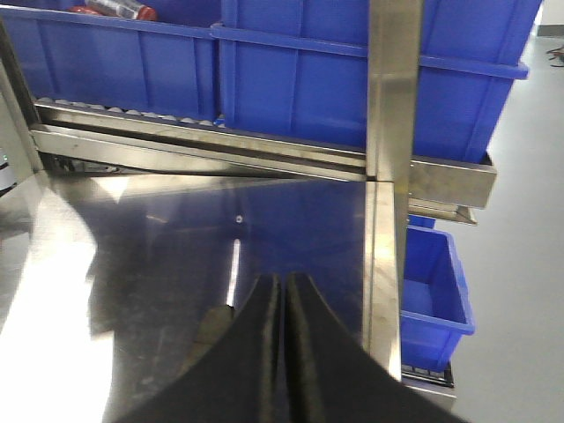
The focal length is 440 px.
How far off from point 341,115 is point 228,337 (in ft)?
2.182

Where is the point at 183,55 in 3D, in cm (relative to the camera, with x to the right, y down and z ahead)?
(-16.8, -24.5, 75.7)

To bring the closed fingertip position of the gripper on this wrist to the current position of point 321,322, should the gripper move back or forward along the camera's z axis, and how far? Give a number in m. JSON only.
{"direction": "back", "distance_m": 0.031}

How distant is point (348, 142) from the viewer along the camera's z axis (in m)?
0.744

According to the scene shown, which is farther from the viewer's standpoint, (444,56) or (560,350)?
(560,350)

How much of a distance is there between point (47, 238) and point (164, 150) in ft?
0.739

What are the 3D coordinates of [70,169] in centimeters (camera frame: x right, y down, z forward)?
(-38.9, -5.0, 80.8)

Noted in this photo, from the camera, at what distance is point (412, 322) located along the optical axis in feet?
3.259

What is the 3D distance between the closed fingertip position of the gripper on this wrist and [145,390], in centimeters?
31.0

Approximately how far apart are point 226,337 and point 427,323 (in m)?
1.005

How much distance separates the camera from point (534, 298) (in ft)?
4.960

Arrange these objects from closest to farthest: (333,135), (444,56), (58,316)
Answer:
1. (58,316)
2. (444,56)
3. (333,135)

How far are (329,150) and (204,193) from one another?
21.2 centimetres

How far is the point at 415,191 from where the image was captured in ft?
2.333

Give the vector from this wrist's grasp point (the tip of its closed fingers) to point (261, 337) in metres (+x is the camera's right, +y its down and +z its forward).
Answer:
(-0.004, -0.003, -0.037)

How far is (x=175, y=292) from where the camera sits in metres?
0.477

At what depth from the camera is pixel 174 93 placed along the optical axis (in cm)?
80.6

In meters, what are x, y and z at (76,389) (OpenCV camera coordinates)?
(-0.176, 0.167, 0.379)

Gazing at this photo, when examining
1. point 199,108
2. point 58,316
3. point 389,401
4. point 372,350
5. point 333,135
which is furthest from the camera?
point 199,108

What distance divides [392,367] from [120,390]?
0.235 meters

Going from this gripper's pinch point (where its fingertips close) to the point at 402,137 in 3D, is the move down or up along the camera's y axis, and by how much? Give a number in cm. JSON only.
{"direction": "up", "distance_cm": 11.3}

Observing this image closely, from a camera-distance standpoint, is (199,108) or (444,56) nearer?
(444,56)

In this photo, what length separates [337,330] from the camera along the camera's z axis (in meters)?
0.087

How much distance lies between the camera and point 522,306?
148.5 cm

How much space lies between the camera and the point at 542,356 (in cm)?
131.0

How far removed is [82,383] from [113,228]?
0.247m

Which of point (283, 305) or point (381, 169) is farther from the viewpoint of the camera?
point (381, 169)
